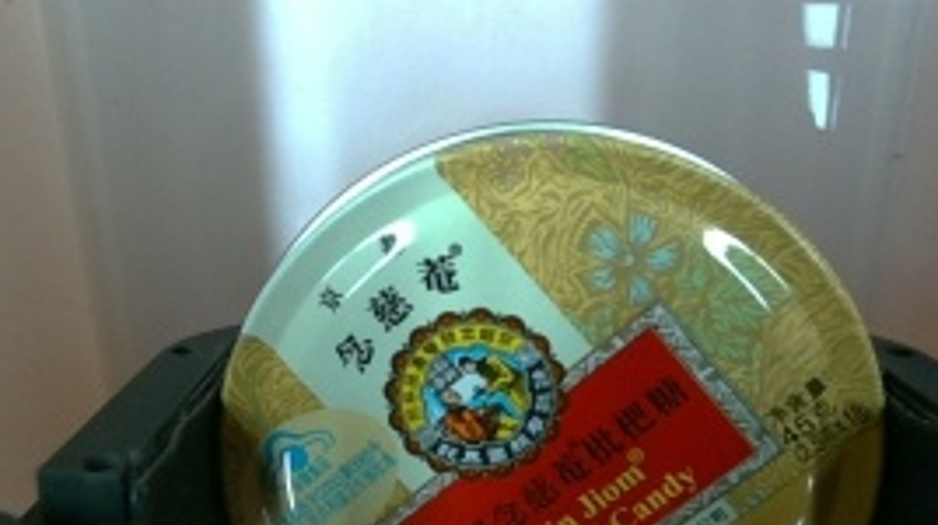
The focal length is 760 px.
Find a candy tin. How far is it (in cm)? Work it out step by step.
Position in the image: (551, 428)
Opposite edges: (225, 432), (876, 432)
Span in pixels = 876 − 225 = 651 px
Actual span ≈ 6.2 cm
Distance from the camera = focal length × actual span / span in pixels = 760 × 6.2 / 651 = 7.2 cm
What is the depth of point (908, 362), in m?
0.078
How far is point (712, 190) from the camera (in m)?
0.067
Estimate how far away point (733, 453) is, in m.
0.071
